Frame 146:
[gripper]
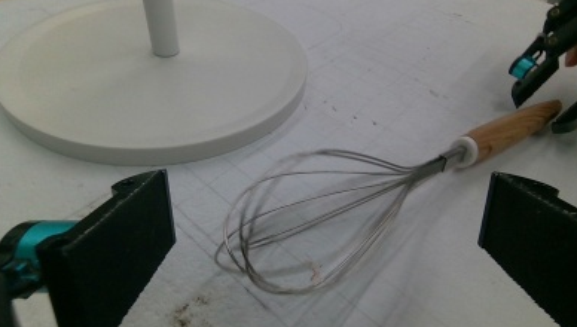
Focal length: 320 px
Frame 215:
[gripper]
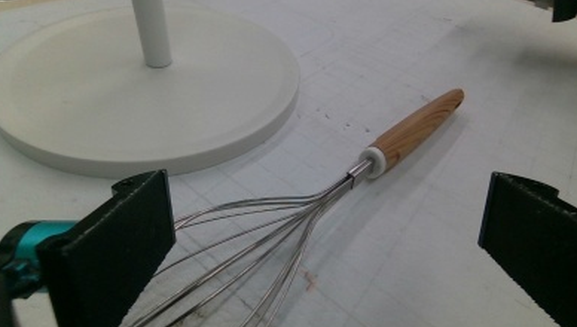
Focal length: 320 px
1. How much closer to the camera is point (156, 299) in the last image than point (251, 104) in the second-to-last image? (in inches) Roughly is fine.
3 inches
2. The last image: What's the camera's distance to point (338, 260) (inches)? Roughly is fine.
6 inches
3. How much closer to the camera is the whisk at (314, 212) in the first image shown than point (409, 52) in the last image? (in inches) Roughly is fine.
6 inches
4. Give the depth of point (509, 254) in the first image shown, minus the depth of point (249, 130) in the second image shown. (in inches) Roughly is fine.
-5 inches
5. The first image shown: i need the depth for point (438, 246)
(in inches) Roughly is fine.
6 inches
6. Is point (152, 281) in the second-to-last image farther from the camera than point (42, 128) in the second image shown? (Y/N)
N
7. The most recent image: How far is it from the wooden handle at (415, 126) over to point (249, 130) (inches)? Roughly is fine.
4 inches
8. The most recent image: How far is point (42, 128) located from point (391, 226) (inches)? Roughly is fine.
8 inches
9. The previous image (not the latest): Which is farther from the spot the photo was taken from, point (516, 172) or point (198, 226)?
Point (516, 172)
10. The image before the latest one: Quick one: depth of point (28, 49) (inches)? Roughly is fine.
9 inches
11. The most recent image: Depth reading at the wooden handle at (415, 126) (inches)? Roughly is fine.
8 inches
